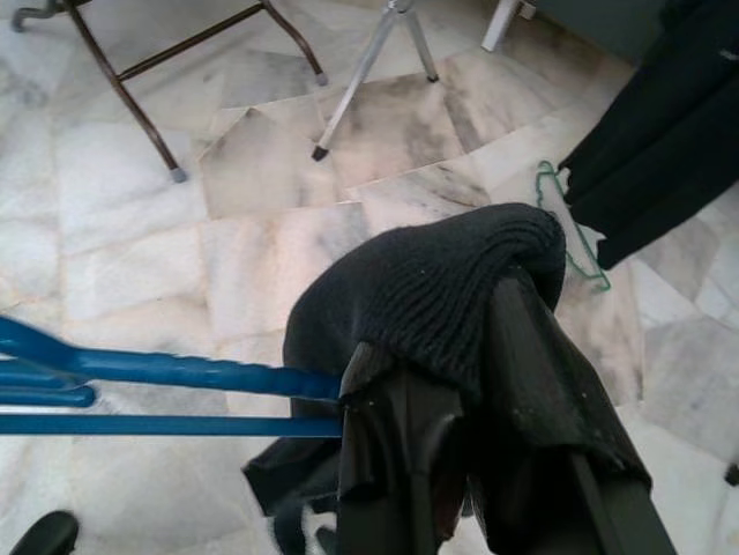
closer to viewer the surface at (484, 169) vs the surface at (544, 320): the surface at (544, 320)
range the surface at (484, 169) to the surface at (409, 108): 25.1 cm
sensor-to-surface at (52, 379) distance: 12.7 cm
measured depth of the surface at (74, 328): 83.6 cm
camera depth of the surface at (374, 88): 120.6 cm
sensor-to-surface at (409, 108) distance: 119.4 cm
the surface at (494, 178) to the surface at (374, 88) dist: 38.9 cm
